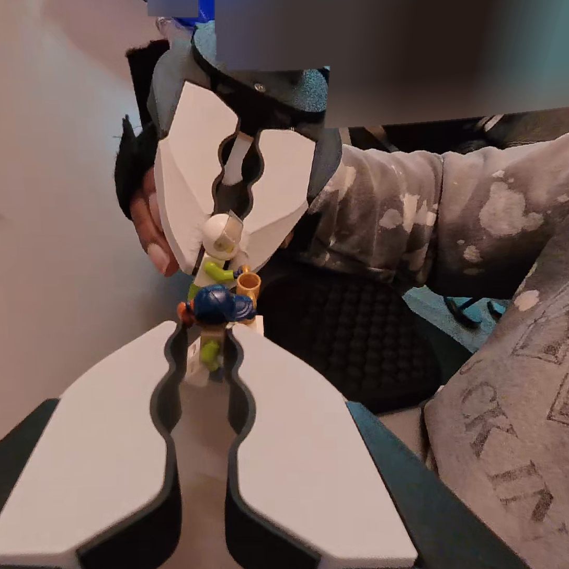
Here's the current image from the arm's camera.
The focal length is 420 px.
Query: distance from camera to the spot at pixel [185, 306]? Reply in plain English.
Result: It's about 12.8 cm away.
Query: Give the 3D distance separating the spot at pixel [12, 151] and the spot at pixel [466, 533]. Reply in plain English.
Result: I'd say 34.0 cm.
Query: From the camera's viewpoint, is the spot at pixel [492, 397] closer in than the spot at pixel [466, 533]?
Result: No
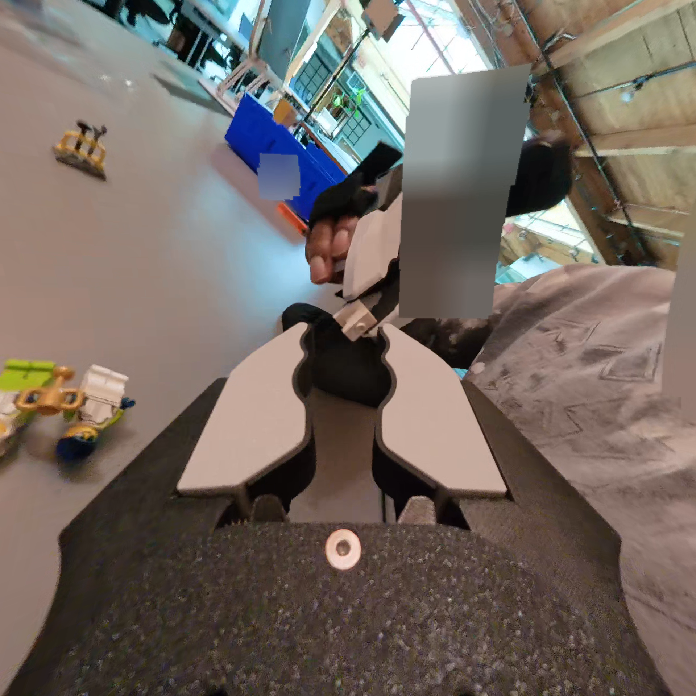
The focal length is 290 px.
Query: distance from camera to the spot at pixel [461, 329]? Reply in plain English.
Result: It's about 41.3 cm away.
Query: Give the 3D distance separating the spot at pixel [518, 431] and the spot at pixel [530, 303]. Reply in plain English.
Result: I'd say 32.9 cm.
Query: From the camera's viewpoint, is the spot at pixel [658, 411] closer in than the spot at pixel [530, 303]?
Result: Yes
